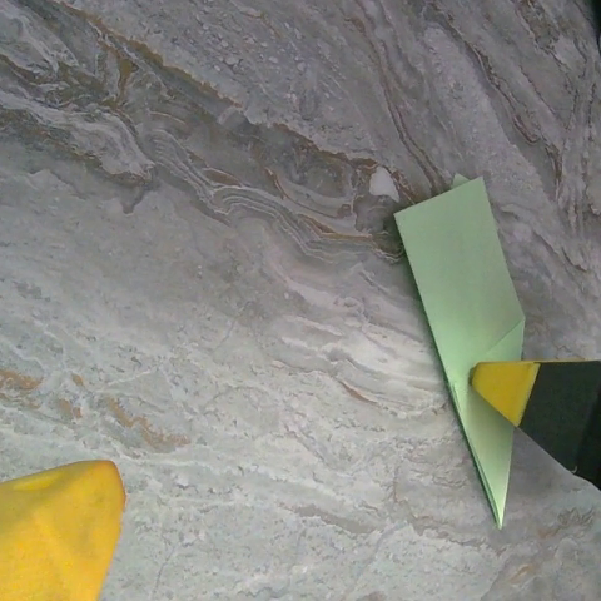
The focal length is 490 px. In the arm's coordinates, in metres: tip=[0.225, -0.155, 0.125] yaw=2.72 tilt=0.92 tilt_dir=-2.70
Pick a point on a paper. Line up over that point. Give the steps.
Paper: pixel (448, 232)
Where the gripper would land: (165, 445)
Gap right in the picture ~ 0.157 m
Gap up in the picture ~ 0.115 m
Picture right, in the arm's axes = (cos(yaw), sin(yaw)) = (cos(2.72), sin(2.72)) = (-0.912, 0.409)
Picture up, in the arm's axes = (-sin(yaw), cos(yaw)) = (-0.409, -0.912)
Move = gap right * picture right + gap up * picture up = 0.157 * (-0.912, 0.409) + 0.115 * (-0.409, -0.912) = (-0.190, -0.041) m
Target = tip + move = (0.225, -0.155) + (-0.190, -0.041) = (0.035, -0.196) m
Distance to move = sqrt((-0.190)**2 + (-0.041)**2) = 0.194 m
Lined up to begin with (within 0.02 m)? 0.194 >= 0.02, so no
